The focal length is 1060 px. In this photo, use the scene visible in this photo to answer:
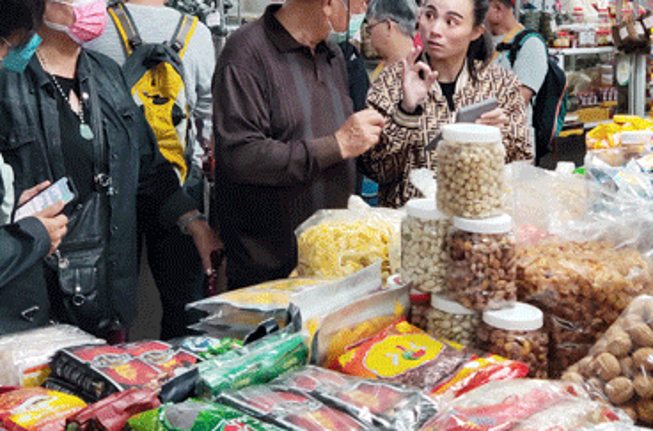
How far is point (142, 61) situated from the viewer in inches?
155

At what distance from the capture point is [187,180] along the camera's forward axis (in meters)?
4.22

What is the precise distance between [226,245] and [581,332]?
156cm

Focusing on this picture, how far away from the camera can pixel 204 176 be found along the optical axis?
4.88m

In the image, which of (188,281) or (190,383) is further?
(188,281)

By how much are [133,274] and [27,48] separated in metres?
0.76

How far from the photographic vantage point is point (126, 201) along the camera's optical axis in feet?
9.82

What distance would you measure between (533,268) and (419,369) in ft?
1.24

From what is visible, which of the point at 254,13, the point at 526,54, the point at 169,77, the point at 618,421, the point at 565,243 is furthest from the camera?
the point at 254,13

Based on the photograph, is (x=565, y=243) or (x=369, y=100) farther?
(x=369, y=100)

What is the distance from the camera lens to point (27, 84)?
2.79m

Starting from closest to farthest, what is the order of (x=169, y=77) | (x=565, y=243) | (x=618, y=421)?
(x=618, y=421) < (x=565, y=243) < (x=169, y=77)

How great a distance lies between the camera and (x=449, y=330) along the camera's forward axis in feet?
6.45

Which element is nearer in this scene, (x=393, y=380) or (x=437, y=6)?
(x=393, y=380)

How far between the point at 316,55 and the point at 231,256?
0.68 meters

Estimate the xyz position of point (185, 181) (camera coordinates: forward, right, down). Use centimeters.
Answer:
(421, -56, -13)

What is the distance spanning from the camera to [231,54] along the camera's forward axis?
3.12 m

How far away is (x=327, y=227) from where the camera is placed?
236 centimetres

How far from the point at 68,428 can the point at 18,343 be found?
43 cm

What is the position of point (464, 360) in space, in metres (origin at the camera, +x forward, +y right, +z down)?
(1.83, 0.24, 0.25)

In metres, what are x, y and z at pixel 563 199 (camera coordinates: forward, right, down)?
(2.28, 0.51, -0.03)

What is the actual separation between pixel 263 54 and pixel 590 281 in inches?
56.8

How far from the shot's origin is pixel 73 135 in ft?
9.49
